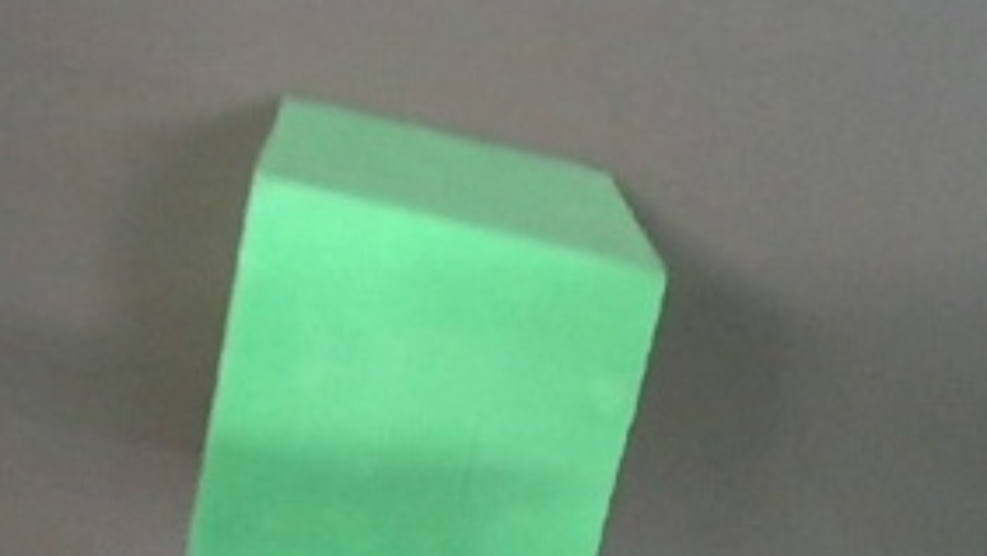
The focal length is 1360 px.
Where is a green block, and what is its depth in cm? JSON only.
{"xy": [446, 298], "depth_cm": 18.1}
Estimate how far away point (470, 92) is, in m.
0.24
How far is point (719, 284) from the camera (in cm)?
24.6
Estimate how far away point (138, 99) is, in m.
0.24
